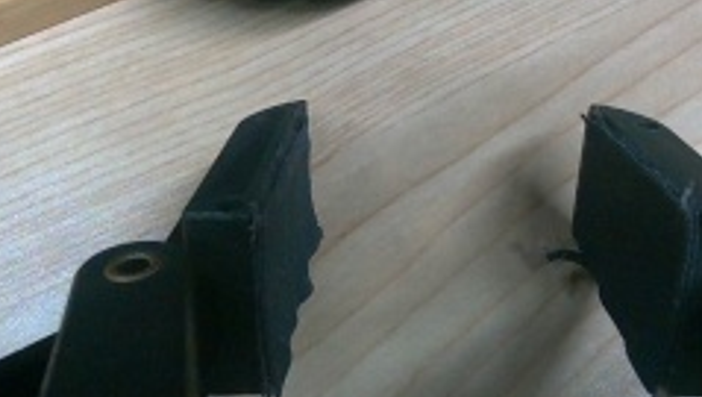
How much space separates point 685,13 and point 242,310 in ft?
0.365

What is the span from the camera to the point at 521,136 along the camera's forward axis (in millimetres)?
116

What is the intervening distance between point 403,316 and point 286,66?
0.176 feet

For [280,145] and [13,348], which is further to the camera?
[13,348]

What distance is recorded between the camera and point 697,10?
12.7 centimetres

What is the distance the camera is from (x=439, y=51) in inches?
4.93

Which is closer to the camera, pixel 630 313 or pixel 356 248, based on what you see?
pixel 630 313

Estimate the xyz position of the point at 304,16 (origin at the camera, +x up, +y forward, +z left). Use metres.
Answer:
(0.038, 0.130, 0.010)

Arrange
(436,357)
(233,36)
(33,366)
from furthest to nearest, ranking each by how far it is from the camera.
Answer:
(233,36) > (436,357) > (33,366)

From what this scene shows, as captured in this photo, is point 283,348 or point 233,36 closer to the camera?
point 283,348

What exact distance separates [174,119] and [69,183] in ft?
0.070

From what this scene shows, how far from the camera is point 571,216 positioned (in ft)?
0.360

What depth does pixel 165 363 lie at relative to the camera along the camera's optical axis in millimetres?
57

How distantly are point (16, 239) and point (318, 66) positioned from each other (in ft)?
0.201

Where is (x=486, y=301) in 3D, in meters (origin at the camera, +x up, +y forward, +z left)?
(-0.016, 0.104, -0.022)

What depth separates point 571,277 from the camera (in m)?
0.105

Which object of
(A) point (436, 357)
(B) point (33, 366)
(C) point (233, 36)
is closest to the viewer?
(B) point (33, 366)

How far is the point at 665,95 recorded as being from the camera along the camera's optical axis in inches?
4.68

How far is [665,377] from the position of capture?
0.072 metres

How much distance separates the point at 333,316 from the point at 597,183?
46 millimetres

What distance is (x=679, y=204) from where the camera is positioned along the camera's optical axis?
67 millimetres

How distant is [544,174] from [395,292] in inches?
1.36

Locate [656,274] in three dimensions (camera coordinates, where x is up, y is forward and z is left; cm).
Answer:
(-0.9, 7.3, -3.5)
